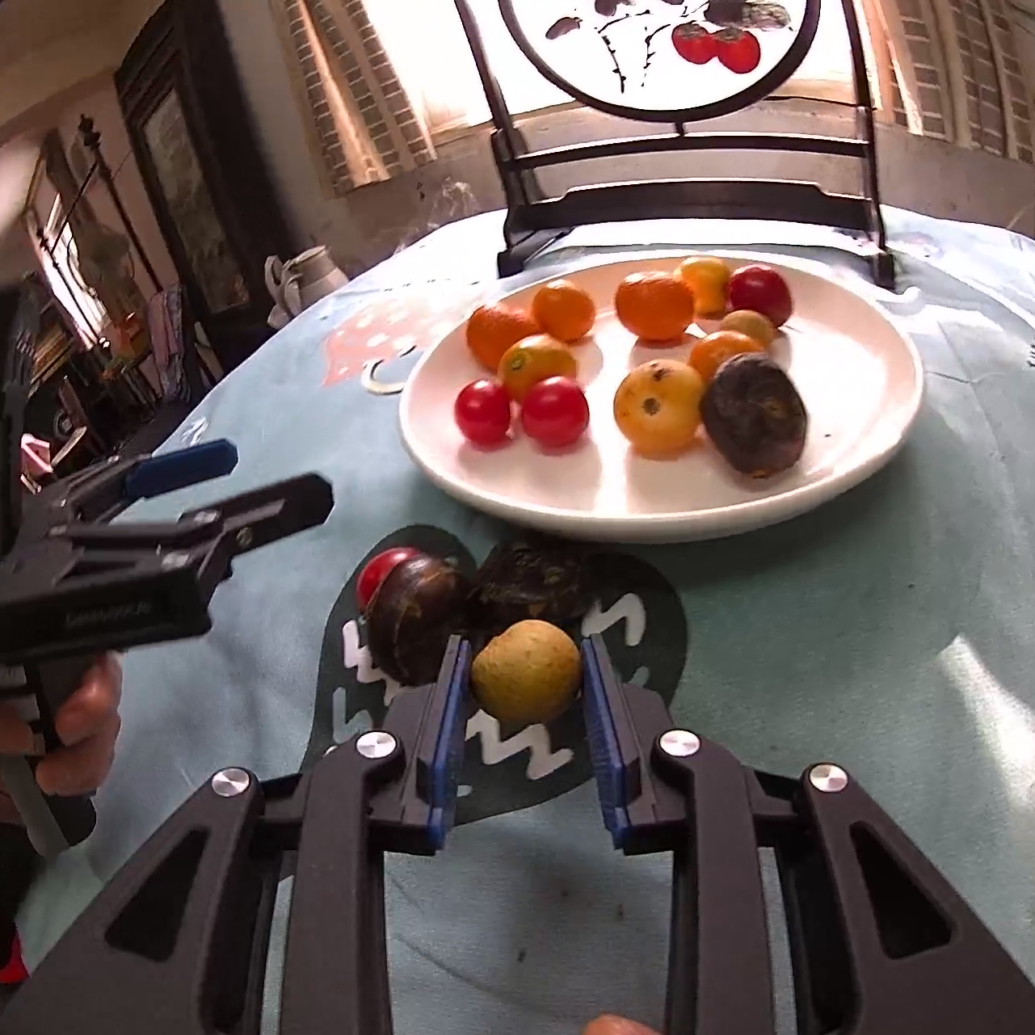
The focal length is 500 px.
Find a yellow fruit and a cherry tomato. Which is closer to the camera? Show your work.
Yellow fruit: pixel (528, 670), depth ≈ 10.8 cm
Cherry tomato: pixel (556, 411), depth ≈ 20.2 cm
Depths: 10.8 < 20.2
Answer: yellow fruit
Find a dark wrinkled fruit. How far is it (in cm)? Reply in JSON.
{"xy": [753, 411], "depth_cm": 15.8}
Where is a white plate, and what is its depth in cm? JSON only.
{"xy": [856, 371], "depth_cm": 19.8}
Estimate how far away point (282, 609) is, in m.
0.21
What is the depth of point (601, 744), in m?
0.09
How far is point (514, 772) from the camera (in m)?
0.14
